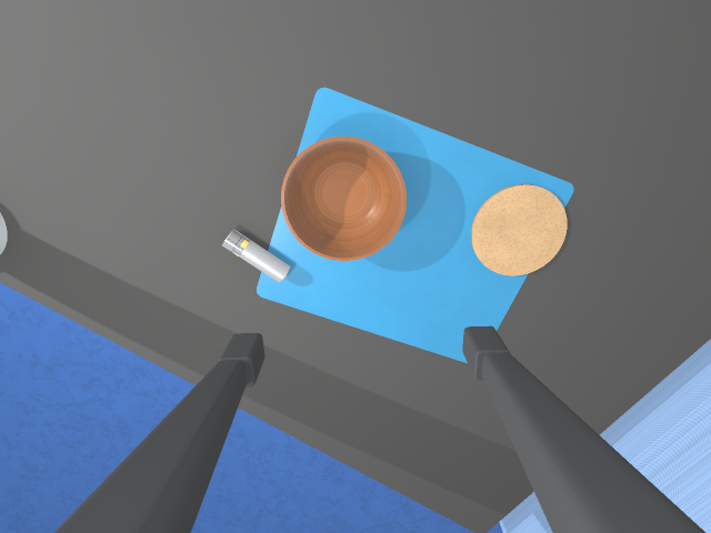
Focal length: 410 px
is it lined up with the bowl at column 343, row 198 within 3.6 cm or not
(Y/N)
Y
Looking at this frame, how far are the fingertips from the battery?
30.6 cm from the fingertips.
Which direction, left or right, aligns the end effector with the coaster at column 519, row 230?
Right.
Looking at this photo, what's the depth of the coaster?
About 42.6 cm.
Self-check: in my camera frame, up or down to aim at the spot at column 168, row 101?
Needs to go up.
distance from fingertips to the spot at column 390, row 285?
Close to 32.1 cm.
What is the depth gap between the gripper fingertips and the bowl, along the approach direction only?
Around 29.5 cm forward.
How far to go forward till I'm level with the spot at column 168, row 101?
Something like 29.9 cm.
